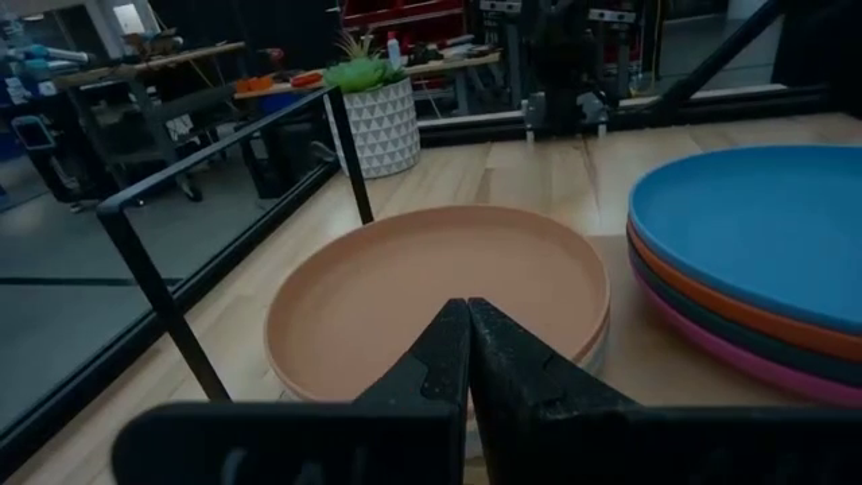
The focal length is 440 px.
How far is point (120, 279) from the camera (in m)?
2.495
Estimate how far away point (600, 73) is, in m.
0.645
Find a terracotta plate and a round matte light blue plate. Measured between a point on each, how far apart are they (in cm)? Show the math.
Terracotta plate: at (360, 298), depth ≈ 28.8 cm
Round matte light blue plate: at (746, 213), depth ≈ 29.0 cm
Difference across the image ≈ 26.5 cm
Depth difference = 29.0 − 28.8 = 0.2 cm
Total distance = √(difference across the image² + depth difference²) = √(26.5² + 0.2²) = 26.5 cm
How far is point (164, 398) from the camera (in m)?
0.317
